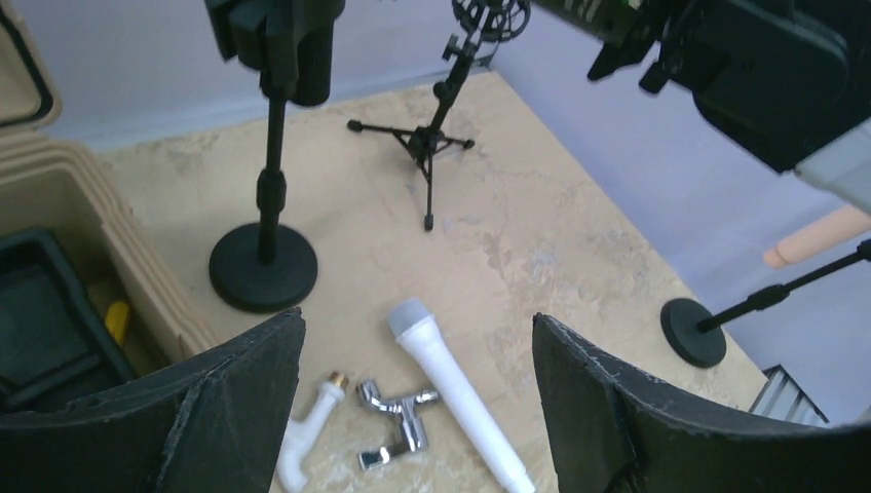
To line up with the microphone at pixel x=409, y=318, the gripper must shift left.
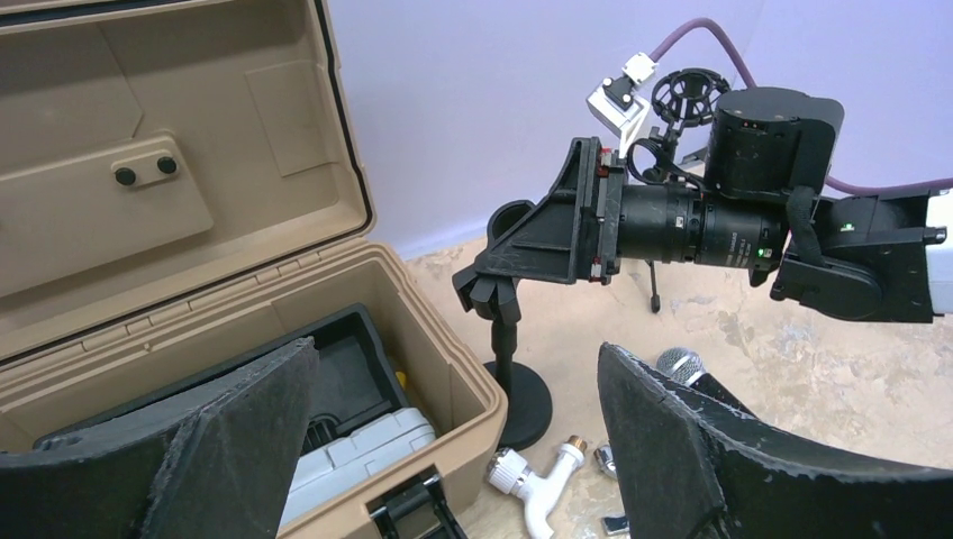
To line up with the white fitting, the gripper must shift right.
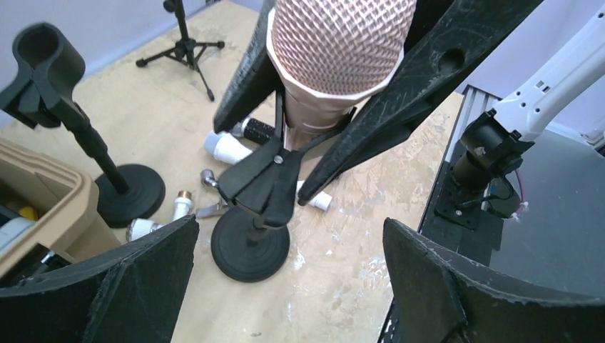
To line up with the white microphone at pixel x=334, y=38, the gripper must shift right.
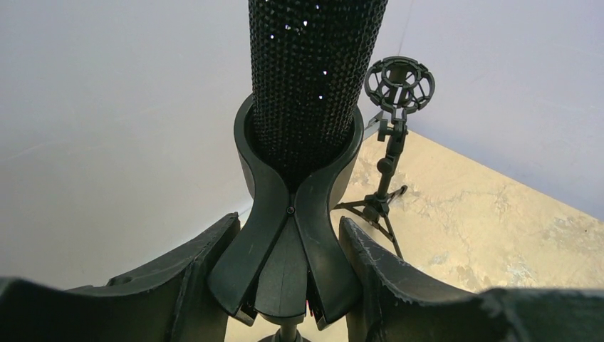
To line up with the tripod stand at pixel x=397, y=92, the gripper must shift right.
